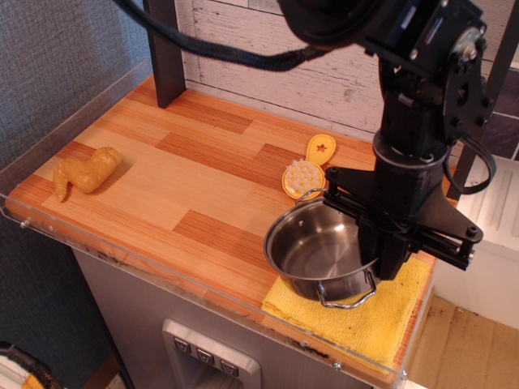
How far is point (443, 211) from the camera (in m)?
0.298
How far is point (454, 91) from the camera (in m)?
0.228
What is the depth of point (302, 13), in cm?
17.6
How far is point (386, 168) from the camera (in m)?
0.283
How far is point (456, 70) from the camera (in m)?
0.220
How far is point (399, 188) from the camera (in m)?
0.286
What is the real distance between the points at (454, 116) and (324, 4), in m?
0.115
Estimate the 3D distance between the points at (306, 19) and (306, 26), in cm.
0.3
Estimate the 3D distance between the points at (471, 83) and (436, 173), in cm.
7.2
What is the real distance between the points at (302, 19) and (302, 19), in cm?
0.0
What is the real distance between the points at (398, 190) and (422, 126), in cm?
5.0
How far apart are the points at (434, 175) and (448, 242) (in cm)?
4.5
